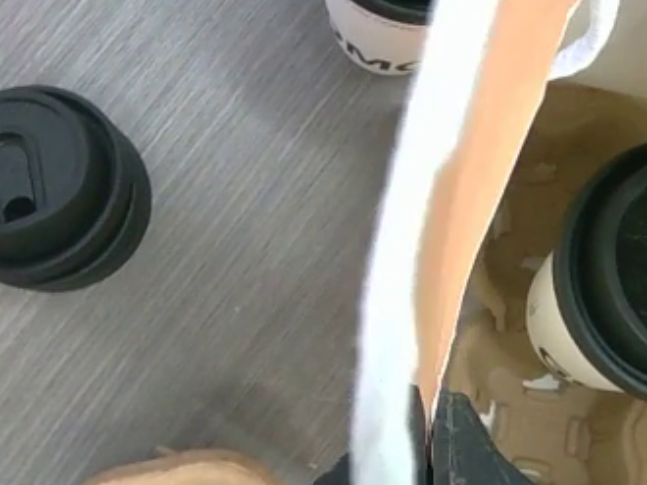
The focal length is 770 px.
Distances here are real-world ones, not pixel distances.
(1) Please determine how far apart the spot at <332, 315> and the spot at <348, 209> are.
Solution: 54 mm
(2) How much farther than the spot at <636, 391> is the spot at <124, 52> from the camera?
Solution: 175 mm
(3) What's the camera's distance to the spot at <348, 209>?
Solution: 393 mm
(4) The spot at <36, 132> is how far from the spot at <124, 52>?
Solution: 71 mm
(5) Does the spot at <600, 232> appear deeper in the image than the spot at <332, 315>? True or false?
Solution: false
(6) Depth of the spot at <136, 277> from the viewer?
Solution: 387 mm
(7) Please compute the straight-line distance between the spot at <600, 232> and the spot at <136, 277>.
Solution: 234 mm
